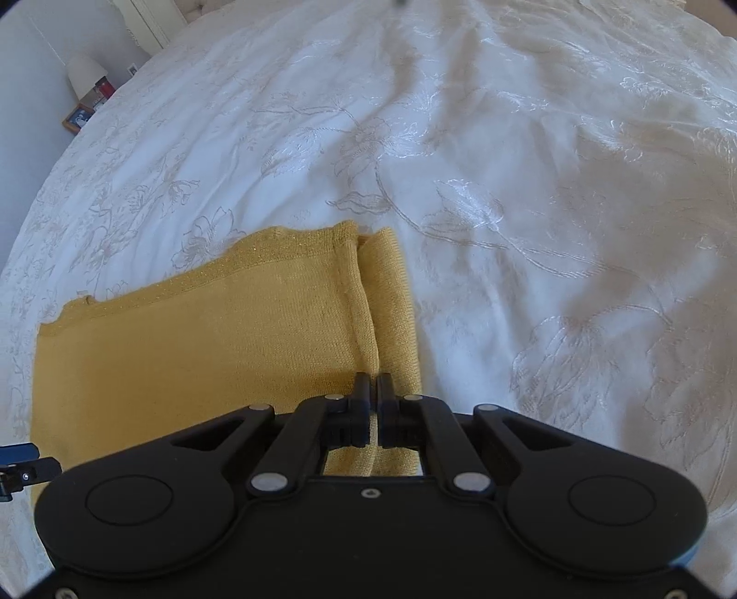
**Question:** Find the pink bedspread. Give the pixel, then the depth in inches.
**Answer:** I can't answer that: there isn't a pink bedspread in the photo.

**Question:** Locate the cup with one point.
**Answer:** The camera can't see the cup from here.

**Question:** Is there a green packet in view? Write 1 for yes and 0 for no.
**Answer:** 0

**Question:** Depth of pixel column 400, row 405 from the viewer in inches?
**Answer:** 4.1 inches

